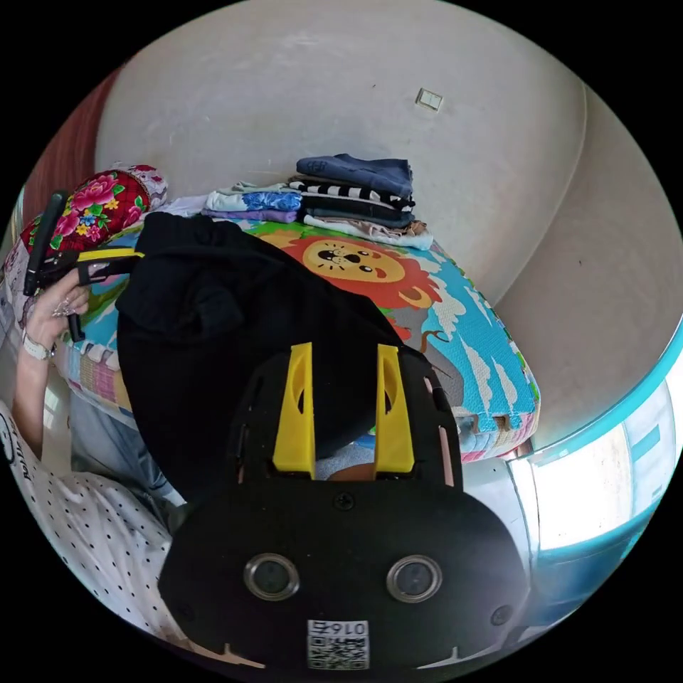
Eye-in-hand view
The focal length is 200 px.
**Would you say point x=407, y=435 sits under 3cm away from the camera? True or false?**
false

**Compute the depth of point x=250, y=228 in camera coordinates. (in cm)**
74.3cm

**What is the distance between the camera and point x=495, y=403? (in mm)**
378mm

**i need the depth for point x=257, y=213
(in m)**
0.781m

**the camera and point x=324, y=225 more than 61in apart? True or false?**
false

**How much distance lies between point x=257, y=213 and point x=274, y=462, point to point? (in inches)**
42.3in

